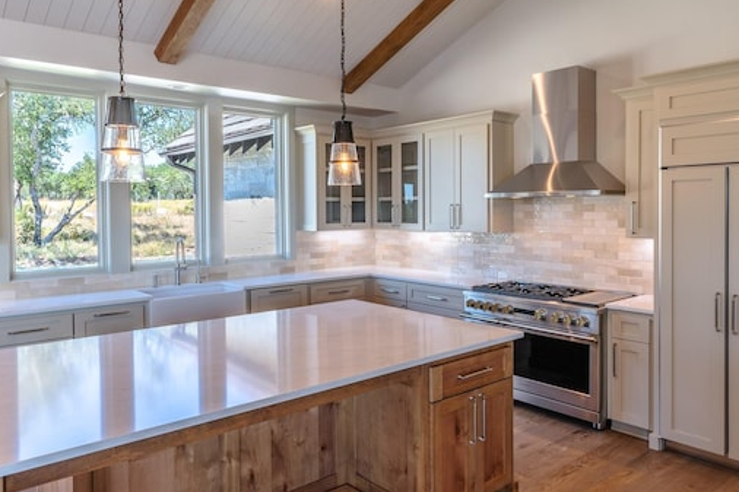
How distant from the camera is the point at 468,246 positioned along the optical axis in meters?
5.38

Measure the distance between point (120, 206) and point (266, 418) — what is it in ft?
10.7

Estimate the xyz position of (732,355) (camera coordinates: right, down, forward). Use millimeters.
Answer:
(2061, 619, 3178)

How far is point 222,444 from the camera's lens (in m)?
2.47

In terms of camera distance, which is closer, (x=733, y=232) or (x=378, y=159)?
(x=733, y=232)

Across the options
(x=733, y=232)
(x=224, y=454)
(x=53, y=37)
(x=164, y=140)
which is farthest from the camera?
(x=164, y=140)

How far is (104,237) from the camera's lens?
4583 millimetres

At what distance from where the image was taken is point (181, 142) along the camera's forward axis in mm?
5016

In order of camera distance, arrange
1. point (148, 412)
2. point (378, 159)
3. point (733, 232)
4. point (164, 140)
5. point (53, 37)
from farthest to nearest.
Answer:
point (378, 159)
point (164, 140)
point (53, 37)
point (733, 232)
point (148, 412)

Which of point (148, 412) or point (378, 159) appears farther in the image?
point (378, 159)

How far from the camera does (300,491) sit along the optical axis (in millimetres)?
2799

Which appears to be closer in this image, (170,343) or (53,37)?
(170,343)

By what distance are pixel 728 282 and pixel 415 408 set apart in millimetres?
2006

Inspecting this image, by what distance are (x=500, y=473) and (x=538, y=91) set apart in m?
2.94

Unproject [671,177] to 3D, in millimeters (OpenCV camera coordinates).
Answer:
(1830, -418, 3352)

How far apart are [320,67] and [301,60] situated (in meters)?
0.25

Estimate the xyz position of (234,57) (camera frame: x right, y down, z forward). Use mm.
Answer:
(-1159, -1619, 4733)

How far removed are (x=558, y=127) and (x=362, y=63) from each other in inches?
80.6

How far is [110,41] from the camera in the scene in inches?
161

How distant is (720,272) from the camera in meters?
3.20

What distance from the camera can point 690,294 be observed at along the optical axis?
10.9ft

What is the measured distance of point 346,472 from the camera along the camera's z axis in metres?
2.95

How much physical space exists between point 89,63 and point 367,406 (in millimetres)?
3185
